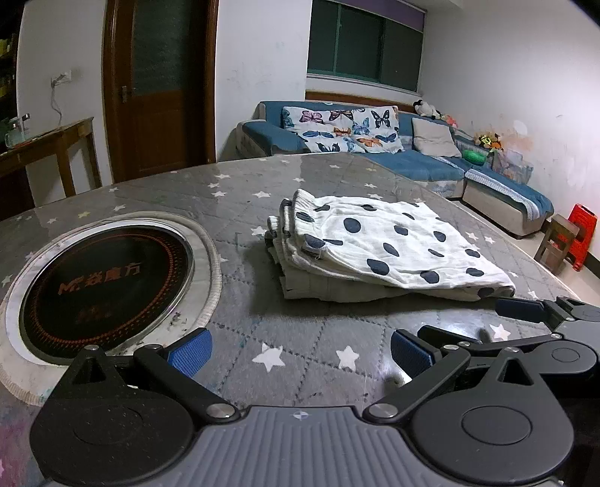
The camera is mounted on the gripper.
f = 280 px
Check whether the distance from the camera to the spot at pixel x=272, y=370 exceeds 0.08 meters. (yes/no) Yes.
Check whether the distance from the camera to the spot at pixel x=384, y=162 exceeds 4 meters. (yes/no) No.
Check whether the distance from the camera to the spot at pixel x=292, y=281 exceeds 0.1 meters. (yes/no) Yes.
